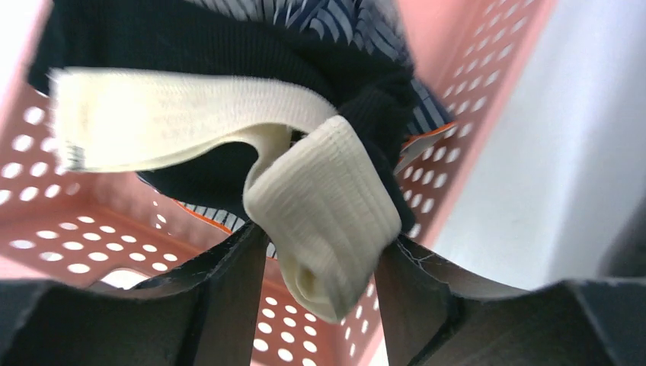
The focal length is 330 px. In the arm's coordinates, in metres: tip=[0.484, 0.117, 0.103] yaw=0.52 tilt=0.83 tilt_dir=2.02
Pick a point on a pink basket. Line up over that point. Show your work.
Pink basket: pixel (91, 226)
Going straight down, the gripper lands at: (317, 221)
Offset right in the picture: about -0.140 m
Offset up in the picture: about -0.013 m
Picture right, in the arm's axes = (cos(yaw), sin(yaw)) = (cos(0.52), sin(0.52)) = (0.868, 0.497)
Picture up, in the arm's axes = (-sin(yaw), cos(yaw)) = (-0.497, 0.868)
Move = offset right * picture right + offset up * picture up = -0.140 * (0.868, 0.497) + (-0.013) * (-0.497, 0.868) = (-0.115, -0.081) m
Target = tip + move = (0.484, 0.117) + (-0.115, -0.081) = (0.369, 0.036) m
Length of the move = sqrt((-0.115)^2 + (-0.081)^2) = 0.141 m
Lined up before moving (within 0.02 m)? 0.141 >= 0.02, so no
